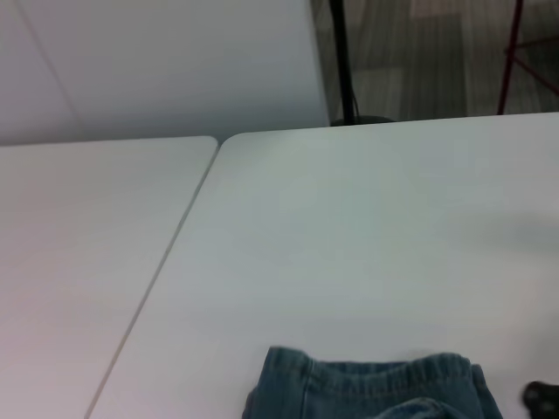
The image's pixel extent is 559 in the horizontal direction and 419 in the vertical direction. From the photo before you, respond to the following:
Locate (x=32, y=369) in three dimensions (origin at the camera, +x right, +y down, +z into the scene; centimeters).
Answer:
(-23.2, 15.2, 51.9)

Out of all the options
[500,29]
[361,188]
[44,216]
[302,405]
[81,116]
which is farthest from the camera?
[500,29]

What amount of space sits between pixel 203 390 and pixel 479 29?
216.1 cm

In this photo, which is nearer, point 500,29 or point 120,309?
point 120,309

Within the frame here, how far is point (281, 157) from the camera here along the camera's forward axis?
67.8 cm

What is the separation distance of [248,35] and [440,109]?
1330mm

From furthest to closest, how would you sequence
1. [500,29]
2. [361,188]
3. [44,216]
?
1. [500,29]
2. [44,216]
3. [361,188]

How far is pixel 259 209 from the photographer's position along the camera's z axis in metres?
0.614

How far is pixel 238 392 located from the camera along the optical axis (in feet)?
1.468

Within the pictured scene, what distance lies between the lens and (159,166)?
2.397 ft

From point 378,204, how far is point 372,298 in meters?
0.125

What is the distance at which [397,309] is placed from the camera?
1.539 feet

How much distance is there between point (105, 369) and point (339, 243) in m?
0.255

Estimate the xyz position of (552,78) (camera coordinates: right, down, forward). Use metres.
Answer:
(0.927, -0.447, 1.787)

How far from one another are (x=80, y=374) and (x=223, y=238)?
197 mm

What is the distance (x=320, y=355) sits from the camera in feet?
1.485

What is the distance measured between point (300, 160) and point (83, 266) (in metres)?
0.286

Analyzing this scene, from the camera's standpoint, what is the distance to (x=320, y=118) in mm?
760

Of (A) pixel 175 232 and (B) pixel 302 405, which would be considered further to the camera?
(A) pixel 175 232

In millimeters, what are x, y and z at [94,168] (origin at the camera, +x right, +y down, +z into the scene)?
(-255, -62, 764)

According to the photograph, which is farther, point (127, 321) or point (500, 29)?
point (500, 29)

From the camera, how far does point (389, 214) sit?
1.827 feet

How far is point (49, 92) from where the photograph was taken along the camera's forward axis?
81.4 cm
